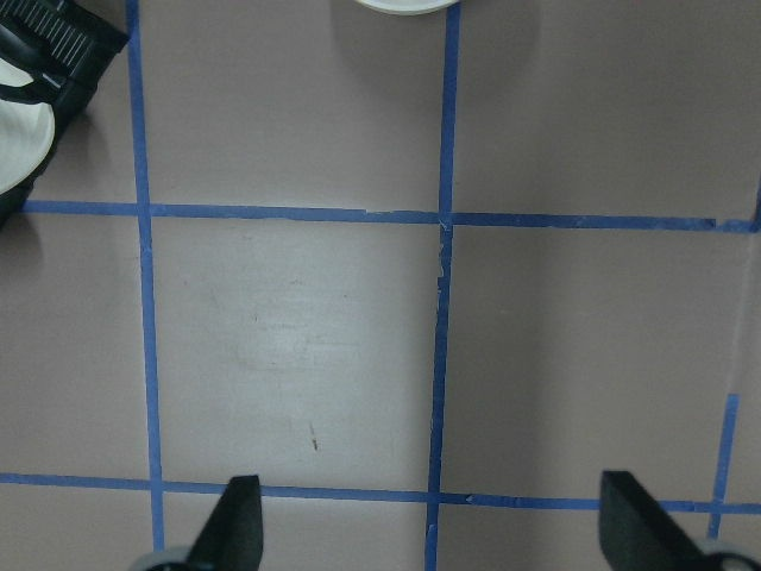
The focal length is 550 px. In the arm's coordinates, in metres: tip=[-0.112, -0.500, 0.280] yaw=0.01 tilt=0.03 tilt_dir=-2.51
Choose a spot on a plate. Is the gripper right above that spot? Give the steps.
Plate: at (27, 125)
Going straight down, the gripper lands at: (411, 311)
Gap right in the picture ~ -0.276 m
Gap up in the picture ~ 0.149 m
Picture right, in the arm's axes = (cos(yaw), sin(yaw)) = (cos(0.01), sin(0.01)) = (1.000, 0.010)
Picture up, in the arm's axes = (-sin(yaw), cos(yaw)) = (-0.010, 1.000)
Move = gap right * picture right + gap up * picture up = -0.276 * (1.000, 0.010) + 0.149 * (-0.010, 1.000) = (-0.277, 0.146) m
New position = tip + move = (-0.112, -0.500) + (-0.277, 0.146) = (-0.389, -0.354) m
Distance to move = sqrt((-0.277)**2 + 0.146**2) = 0.313 m
Lined up (within 0.02 m)? 0.313 >= 0.02, so no
